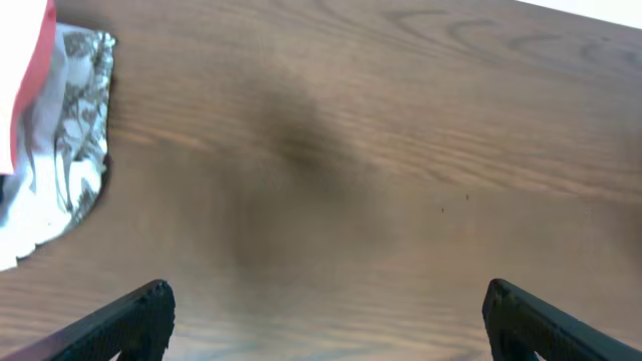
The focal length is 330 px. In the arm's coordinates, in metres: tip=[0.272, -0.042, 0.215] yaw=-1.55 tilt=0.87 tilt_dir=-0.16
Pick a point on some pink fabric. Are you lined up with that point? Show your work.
Pink fabric: pixel (34, 78)
Spot straight below the gripper: (270, 309)
Offset right in the picture: about -0.201 m
Offset up in the picture: about 0.166 m
Picture right, in the arm's axes = (cos(yaw), sin(yaw)) = (cos(-1.55), sin(-1.55)) = (0.021, -1.000)
Picture up, in the arm's axes = (-sin(yaw), cos(yaw)) = (1.000, 0.021)
Move = offset right * picture right + offset up * picture up = -0.201 * (0.021, -1.000) + 0.166 * (1.000, 0.021) = (0.162, 0.204) m
New position = tip + move = (0.272, -0.042) + (0.162, 0.204) = (0.434, 0.162) m
Length of the move = sqrt(0.162^2 + 0.204^2) = 0.260 m
Lined up (within 0.02 m)? 0.260 >= 0.02, so no
